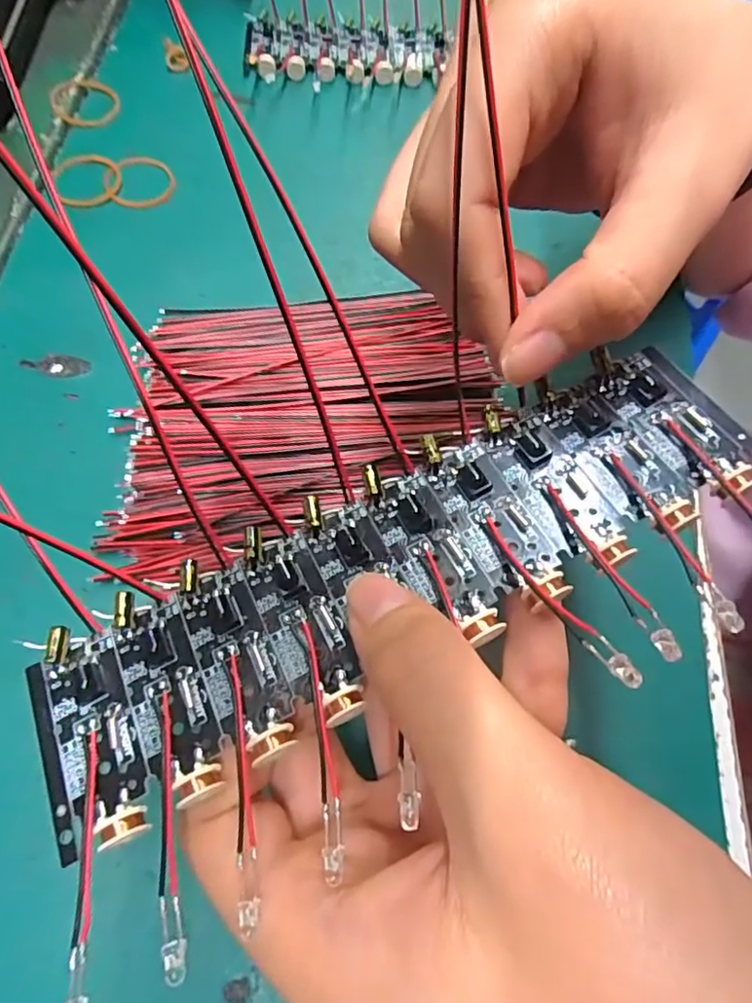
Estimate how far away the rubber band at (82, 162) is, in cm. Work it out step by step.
Edges: (55, 180), (122, 180)
Actual span ≈ 3.2 cm
Span in pixels = 122 − 55 = 67 px
Focal length ≈ 580 px
Distance = focal length × actual span ÷ span in pixels = 580 × 3.2 ÷ 67 = 27.7 cm
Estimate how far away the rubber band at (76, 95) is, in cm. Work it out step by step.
Edges: (50, 102), (121, 102)
Actual span ≈ 3.6 cm
Span in pixels = 121 − 50 = 71 px
Distance = focal length × actual span ÷ span in pixels = 580 × 3.6 ÷ 71 = 29.4 cm
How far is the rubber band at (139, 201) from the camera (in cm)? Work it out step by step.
Edges: (117, 189), (176, 189)
Actual span ≈ 2.8 cm
Span in pixels = 176 − 117 = 59 px
Distance = focal length × actual span ÷ span in pixels = 580 × 2.8 ÷ 59 = 27.5 cm
